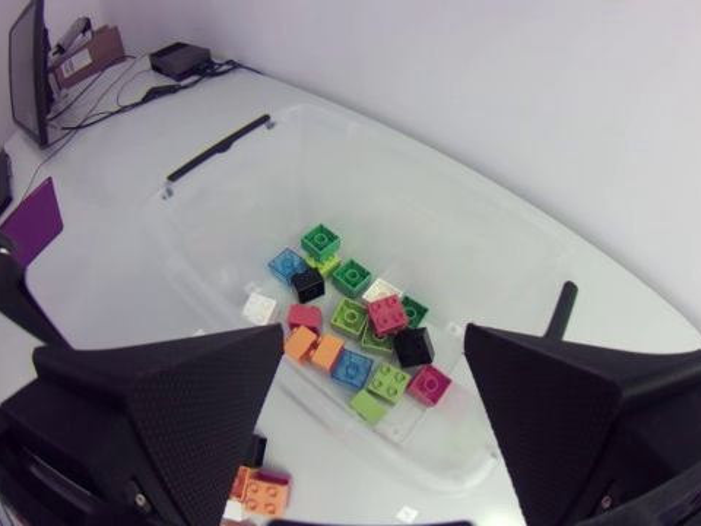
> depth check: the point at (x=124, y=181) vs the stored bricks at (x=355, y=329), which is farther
point at (x=124, y=181)
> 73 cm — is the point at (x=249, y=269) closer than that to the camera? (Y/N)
Y
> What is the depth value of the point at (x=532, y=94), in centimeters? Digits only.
36.5
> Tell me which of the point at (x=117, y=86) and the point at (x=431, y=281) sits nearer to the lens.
point at (x=431, y=281)
